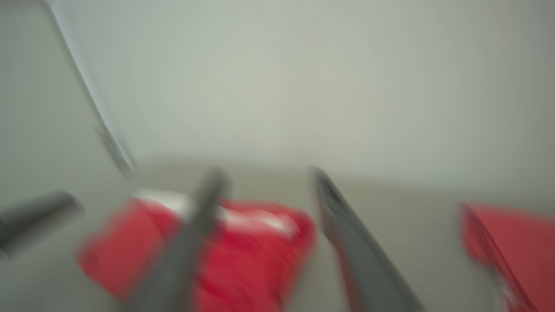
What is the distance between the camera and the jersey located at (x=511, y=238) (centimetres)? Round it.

~21 cm

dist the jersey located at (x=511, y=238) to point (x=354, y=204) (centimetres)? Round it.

~18 cm

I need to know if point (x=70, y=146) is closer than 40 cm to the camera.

No

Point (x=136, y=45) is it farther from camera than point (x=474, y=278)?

Yes

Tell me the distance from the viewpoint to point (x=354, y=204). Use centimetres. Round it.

~33 cm

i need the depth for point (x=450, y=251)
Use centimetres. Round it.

~24 cm

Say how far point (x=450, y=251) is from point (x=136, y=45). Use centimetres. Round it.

~90 cm

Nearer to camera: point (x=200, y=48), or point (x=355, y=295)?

Point (x=355, y=295)

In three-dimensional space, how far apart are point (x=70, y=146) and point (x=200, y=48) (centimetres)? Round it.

~71 cm

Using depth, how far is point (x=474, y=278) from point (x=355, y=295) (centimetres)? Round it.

~25 cm

